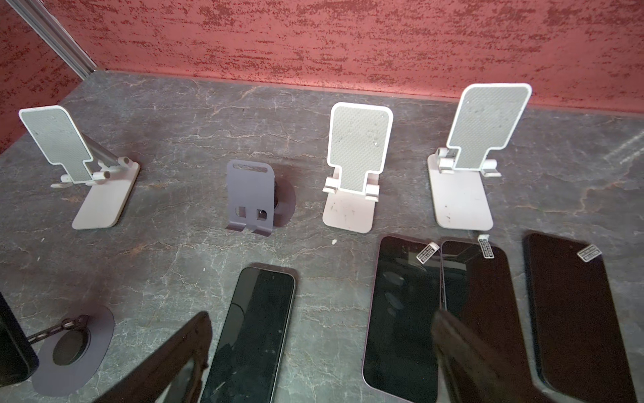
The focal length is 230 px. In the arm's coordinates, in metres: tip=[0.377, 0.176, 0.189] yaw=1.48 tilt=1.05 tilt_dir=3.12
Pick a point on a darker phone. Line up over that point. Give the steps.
Darker phone: pixel (242, 375)
Going straight down, the gripper lands at: (337, 346)
Error right in the picture ≈ -0.096 m
Error up in the picture ≈ -0.025 m
Picture right, in the arm's axes = (cos(yaw), sin(yaw)) = (cos(1.48), sin(1.48)) = (0.091, 0.996)
Picture up, in the arm's axes = (-sin(yaw), cos(yaw)) = (-0.996, 0.091)
Move = error right × picture right + error up × picture up = -0.096 × (0.091, 0.996) + (-0.025) × (-0.996, 0.091) = (0.016, -0.098) m
New position = tip + move = (0.377, 0.176) + (0.016, -0.098) = (0.393, 0.078) m
Distance to move = √(0.016² + (-0.098)²) = 0.099 m
Lined up already (within 0.02 m)? 0.099 ≥ 0.02, so no
